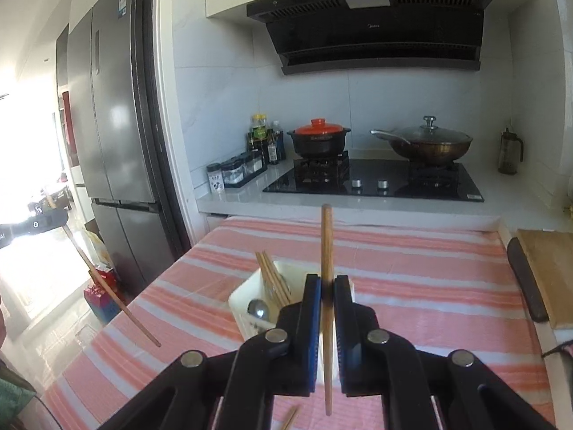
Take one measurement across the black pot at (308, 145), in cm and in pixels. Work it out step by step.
Actual size ≈ 19.9 cm
Edges: (293, 145), (345, 142)
Size in pixels = √((345 - 293)² + (145 - 142)²) = 52 px
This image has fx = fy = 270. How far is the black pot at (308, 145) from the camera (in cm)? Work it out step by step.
Depth = focal length × actual size / size in pixels = 270 × 19.9 / 52 = 103.3 cm
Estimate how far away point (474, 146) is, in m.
1.11
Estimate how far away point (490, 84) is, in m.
0.97
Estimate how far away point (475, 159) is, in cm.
113.5
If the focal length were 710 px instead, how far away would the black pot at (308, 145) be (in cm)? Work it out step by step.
Depth = focal length × actual size / size in pixels = 710 × 19.9 / 52 = 271.7 cm
